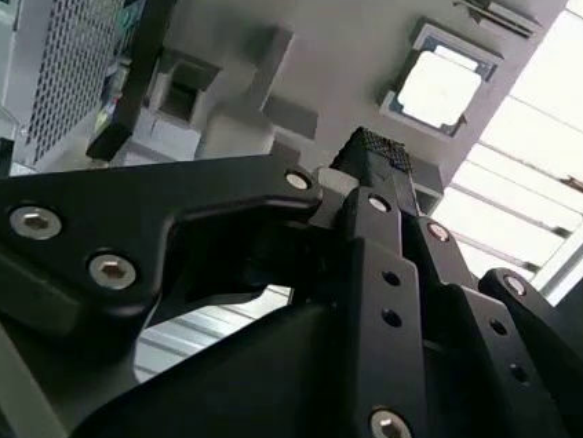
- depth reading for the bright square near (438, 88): 335 millimetres
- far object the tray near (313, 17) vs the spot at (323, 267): The tray near (313, 17)
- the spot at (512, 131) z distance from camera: 367 millimetres
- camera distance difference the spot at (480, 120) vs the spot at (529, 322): 249 millimetres
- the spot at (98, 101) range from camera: 331 millimetres
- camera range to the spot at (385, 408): 68 millimetres
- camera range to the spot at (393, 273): 97 millimetres
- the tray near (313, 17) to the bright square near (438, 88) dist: 90 millimetres
